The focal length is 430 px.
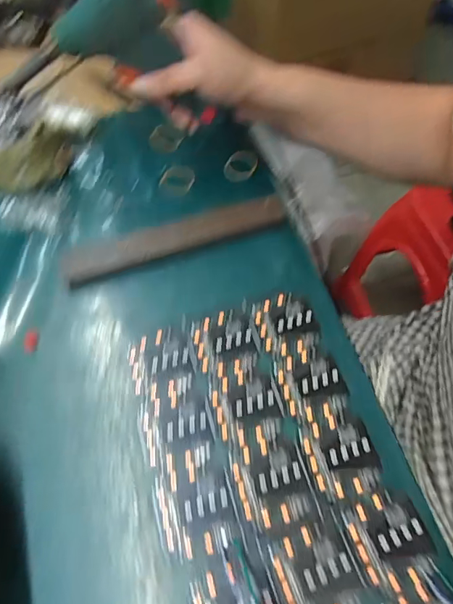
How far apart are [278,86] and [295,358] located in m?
0.23

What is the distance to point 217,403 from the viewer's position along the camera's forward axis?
342mm

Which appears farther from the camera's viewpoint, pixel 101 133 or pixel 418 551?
pixel 101 133

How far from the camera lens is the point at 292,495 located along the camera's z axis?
31.2 centimetres

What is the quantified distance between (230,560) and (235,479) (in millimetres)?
48

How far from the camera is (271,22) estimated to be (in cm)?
107.9

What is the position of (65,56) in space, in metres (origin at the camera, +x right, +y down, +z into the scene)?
(-0.135, -0.206, 0.354)

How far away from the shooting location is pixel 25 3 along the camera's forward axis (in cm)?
53.2

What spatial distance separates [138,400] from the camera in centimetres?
34.8

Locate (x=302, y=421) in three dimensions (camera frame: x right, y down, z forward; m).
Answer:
(0.058, 0.088, 0.333)

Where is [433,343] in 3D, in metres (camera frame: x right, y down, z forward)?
(0.197, 0.038, 0.408)

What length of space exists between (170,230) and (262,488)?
226 mm

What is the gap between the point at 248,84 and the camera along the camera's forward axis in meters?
0.35

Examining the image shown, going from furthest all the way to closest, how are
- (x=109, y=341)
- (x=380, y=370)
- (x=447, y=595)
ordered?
(x=380, y=370)
(x=109, y=341)
(x=447, y=595)

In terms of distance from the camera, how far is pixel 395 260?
1155 millimetres

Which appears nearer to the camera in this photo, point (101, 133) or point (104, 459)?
point (104, 459)

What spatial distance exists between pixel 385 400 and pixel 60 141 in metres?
0.42

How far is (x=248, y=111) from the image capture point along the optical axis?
38.4 cm

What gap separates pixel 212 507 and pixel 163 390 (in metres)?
0.09

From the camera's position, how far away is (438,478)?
299mm

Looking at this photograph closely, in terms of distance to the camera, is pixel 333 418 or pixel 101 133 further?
pixel 101 133

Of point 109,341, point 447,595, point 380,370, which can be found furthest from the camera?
point 380,370
